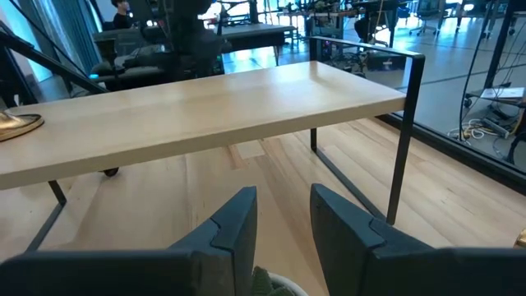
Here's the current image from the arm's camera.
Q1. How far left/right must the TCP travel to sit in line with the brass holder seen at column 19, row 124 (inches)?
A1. left 9.0

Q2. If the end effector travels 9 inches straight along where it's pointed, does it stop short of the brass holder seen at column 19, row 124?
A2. no

